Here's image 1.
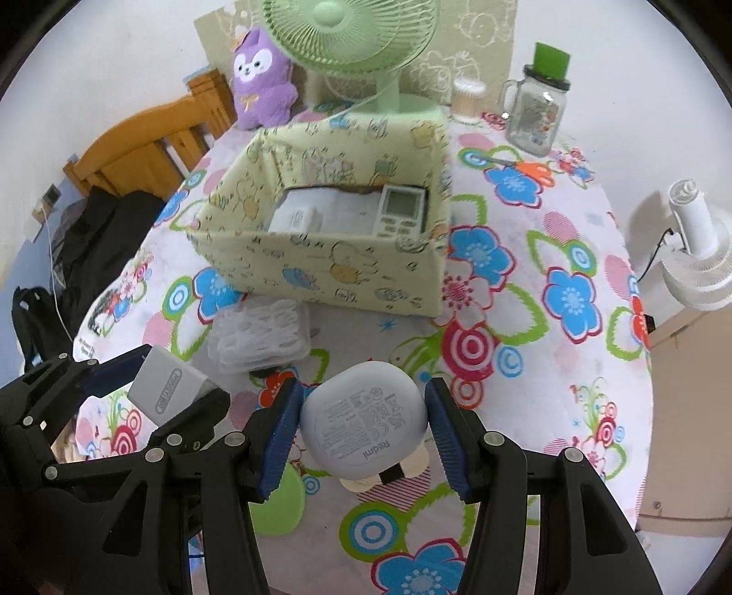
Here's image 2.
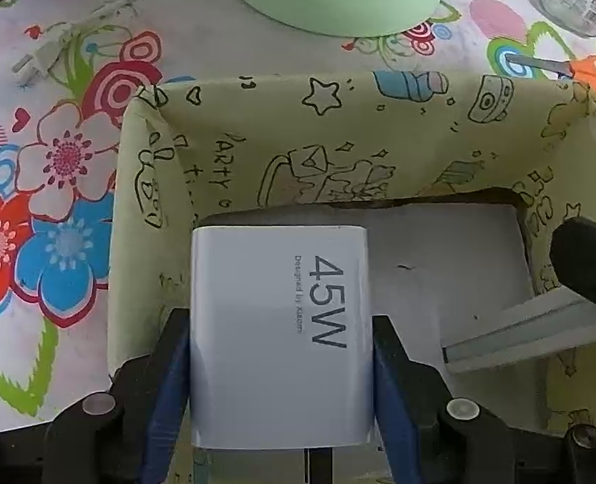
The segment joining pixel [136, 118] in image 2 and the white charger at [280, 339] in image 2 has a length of 8 cm.
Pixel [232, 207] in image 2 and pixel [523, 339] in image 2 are 14 cm apart.
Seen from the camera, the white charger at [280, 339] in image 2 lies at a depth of 10 cm.
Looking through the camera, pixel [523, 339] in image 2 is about 14 cm away.
